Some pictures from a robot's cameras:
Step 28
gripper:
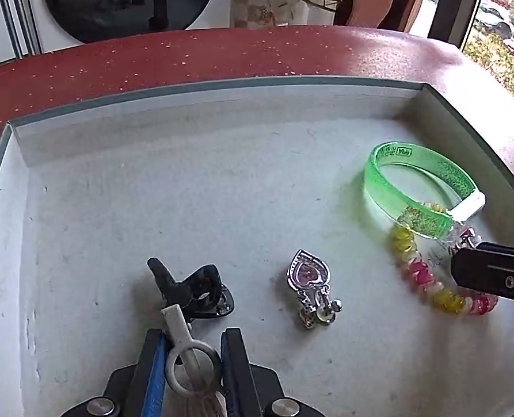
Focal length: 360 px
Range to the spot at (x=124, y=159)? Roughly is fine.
about 19 cm

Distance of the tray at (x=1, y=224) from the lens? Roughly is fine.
about 13 cm

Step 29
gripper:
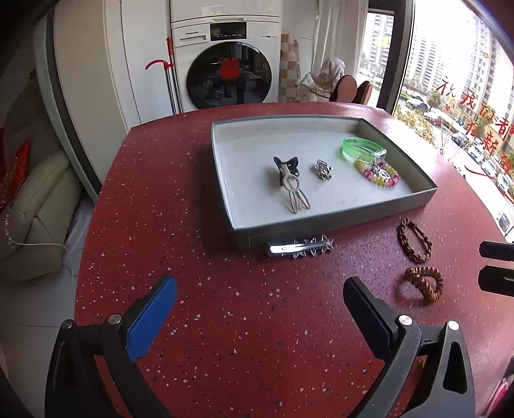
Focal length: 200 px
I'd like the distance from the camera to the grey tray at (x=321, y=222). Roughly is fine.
about 17 cm

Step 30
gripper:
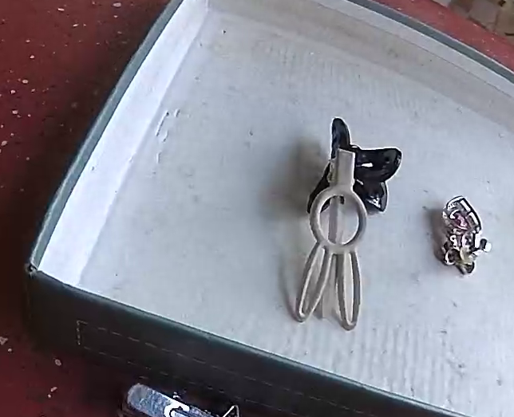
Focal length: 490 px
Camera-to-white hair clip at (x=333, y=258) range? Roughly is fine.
about 16 cm

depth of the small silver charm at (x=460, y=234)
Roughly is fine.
about 18 cm

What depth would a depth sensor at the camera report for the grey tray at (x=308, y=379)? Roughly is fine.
about 10 cm

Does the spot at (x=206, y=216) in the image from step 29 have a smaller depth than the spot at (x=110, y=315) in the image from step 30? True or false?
false

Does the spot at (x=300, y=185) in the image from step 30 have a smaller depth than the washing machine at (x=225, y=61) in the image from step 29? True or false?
true

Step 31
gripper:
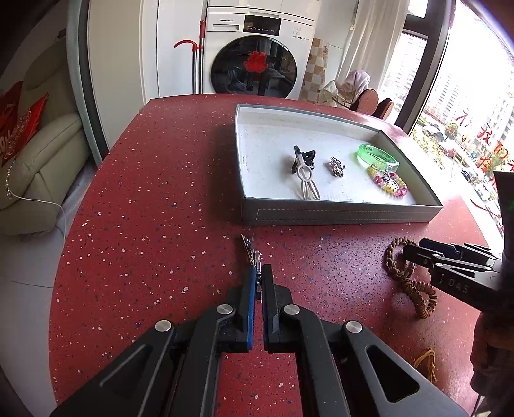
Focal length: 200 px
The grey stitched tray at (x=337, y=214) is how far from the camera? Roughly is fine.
about 17 cm

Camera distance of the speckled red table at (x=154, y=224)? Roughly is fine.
about 17 cm

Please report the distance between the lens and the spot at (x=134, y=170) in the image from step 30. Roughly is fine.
about 16 cm

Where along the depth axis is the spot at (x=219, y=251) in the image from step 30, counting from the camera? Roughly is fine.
about 15 cm

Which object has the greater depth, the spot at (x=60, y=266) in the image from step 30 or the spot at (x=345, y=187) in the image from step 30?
the spot at (x=345, y=187) in the image from step 30

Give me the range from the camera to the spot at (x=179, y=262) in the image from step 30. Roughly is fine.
about 14 cm

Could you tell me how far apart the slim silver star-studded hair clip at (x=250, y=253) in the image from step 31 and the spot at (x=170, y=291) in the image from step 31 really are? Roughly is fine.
about 7 cm

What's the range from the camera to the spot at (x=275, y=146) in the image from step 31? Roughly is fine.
about 26 cm

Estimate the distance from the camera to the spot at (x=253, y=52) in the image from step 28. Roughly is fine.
about 31 cm

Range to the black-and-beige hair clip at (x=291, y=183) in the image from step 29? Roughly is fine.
about 21 cm

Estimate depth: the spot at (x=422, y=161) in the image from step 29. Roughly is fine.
about 31 cm

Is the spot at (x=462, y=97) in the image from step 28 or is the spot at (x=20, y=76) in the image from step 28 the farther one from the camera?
the spot at (x=462, y=97) in the image from step 28

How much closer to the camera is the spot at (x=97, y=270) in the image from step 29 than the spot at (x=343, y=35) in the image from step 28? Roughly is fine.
22 cm

